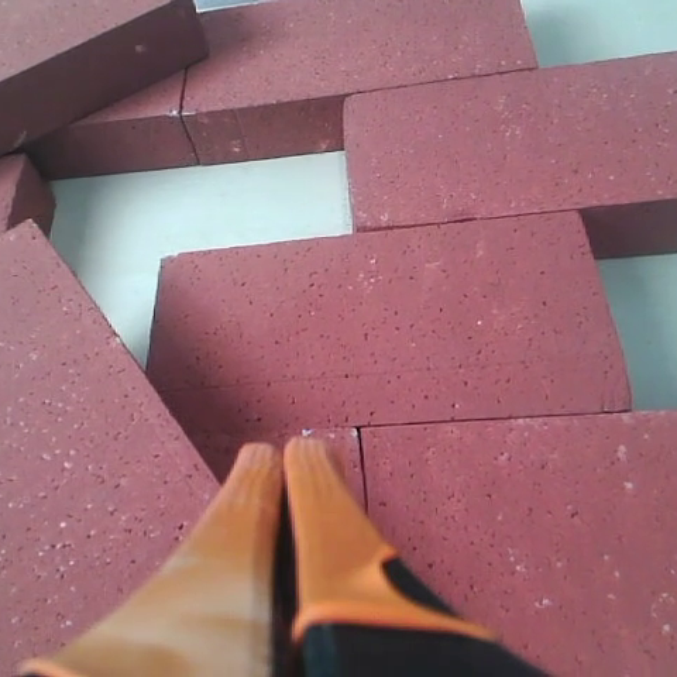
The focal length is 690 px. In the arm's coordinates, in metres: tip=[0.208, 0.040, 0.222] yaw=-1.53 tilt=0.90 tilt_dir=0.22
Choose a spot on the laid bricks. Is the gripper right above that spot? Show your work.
Laid bricks: at (392, 332)
Going straight down, the gripper lands at: (380, 619)
Gap right in the picture ≈ 0.013 m
Gap up in the picture ≈ 0.134 m
Picture right, in the arm's axes = (cos(yaw), sin(yaw)) = (cos(-1.53), sin(-1.53)) = (0.041, -0.999)
Picture up, in the arm's axes = (-sin(yaw), cos(yaw)) = (0.999, 0.041)
Move = gap right × picture right + gap up × picture up = 0.013 × (0.041, -0.999) + 0.134 × (0.999, 0.041) = (0.134, -0.007) m
Goal = tip + move = (0.208, 0.040) + (0.134, -0.007) = (0.342, 0.033) m
Length of the move = √(0.134² + (-0.007)²) = 0.134 m
Lined up (within 0.02 m)? 0.134 ≥ 0.02, so no
